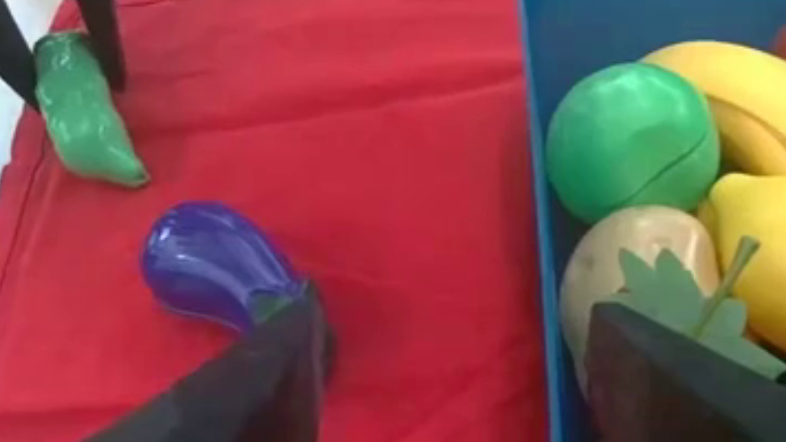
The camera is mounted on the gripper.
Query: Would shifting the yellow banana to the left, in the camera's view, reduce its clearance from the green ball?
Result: yes
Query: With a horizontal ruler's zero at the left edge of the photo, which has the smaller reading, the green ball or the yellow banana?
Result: the green ball
